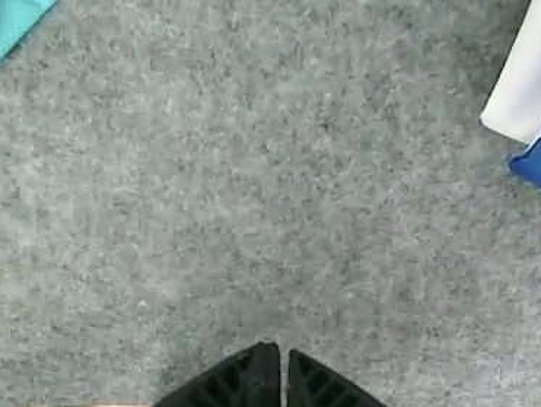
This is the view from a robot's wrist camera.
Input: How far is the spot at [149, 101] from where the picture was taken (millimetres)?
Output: 207 millimeters
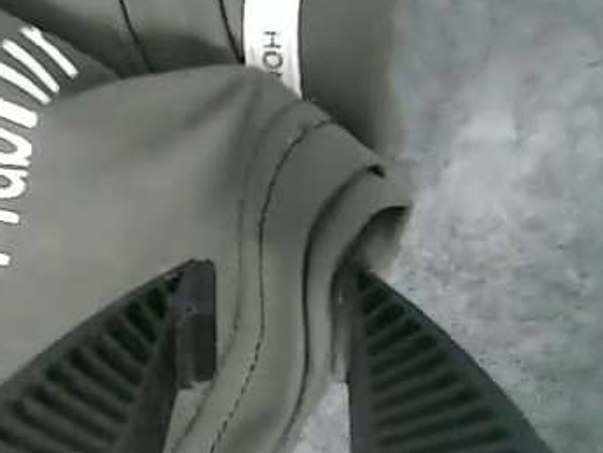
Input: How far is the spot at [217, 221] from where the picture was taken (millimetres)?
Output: 154 millimeters
